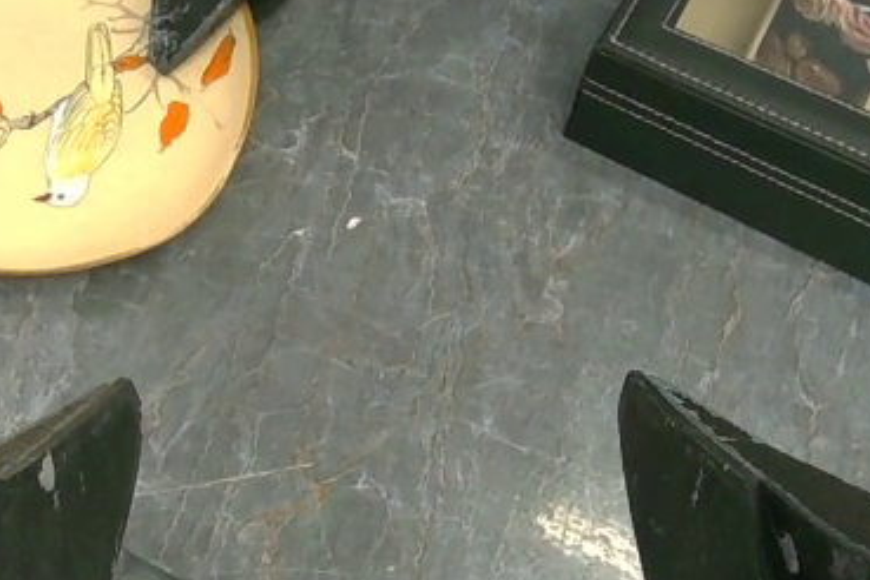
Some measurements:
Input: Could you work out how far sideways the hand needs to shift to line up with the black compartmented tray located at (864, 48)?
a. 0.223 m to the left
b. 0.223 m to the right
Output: b
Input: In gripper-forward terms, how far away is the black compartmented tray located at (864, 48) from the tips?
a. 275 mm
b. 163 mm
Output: a
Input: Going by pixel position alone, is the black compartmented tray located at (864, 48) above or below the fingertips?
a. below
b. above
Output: b
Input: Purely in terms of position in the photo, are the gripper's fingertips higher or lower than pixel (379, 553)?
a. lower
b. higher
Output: b
